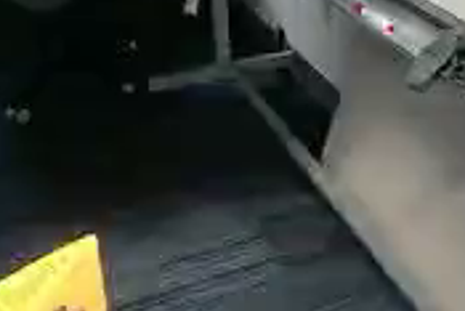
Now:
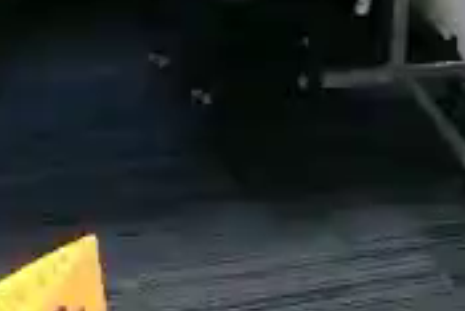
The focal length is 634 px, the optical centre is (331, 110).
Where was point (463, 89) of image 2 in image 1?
[293, 78]
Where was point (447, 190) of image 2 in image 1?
[276, 180]
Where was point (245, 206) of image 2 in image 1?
[67, 223]
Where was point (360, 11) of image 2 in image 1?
[188, 11]
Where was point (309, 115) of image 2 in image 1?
[136, 122]
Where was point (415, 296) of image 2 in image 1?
[246, 287]
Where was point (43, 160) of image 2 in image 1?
out of view
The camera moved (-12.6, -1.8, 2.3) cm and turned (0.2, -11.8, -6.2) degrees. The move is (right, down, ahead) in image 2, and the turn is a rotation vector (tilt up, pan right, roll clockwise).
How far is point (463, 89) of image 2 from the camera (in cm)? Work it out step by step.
In image 1: (293, 78)
Lens distortion: small
Corrected for the turn = (293, 78) rotated by (-0.2, 11.8, 6.2) degrees = (428, 83)
Disparity in x = 428 − 463 = -35 px
Pixels from centre = 428 − 331 = 97 px
Depth = (focal length × move right − pixels from centre × move ahead) ÷ disparity = (634 × (-12.6) − 97 × 2.3) ÷ (-35) = (-7988.4 − 223.1) ÷ (-35) = -8211.5 ÷ (-35) = 234.6 cm
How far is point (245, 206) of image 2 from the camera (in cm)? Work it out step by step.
In image 1: (67, 223)
Lens distortion: small
Corrected for the turn = (67, 223) rotated by (-0.2, 11.8, 6.2) degrees = (200, 198)
Disparity in x = 200 − 245 = -45 px
Pixels from centre = 200 − 331 = -131 px
Depth = (focal length × move right − pixels from centre × move ahead) ÷ disparity = (634 × (-12.6) − (-131) × 2.3) ÷ (-45) = (-7988.4 − (-301.3)) ÷ (-45) = -7687.1 ÷ (-45) = 170.8 cm
